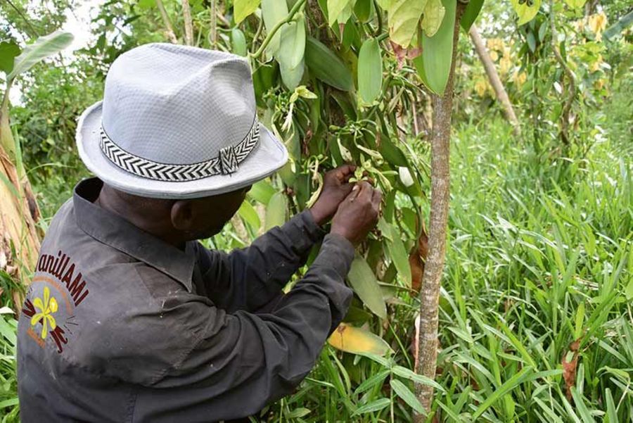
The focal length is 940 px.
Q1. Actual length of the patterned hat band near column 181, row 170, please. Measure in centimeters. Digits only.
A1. 19

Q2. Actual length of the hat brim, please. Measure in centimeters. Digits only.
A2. 28

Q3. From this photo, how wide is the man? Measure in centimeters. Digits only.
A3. 43

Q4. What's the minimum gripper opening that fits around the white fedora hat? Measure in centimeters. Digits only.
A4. 27

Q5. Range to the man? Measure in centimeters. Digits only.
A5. 133

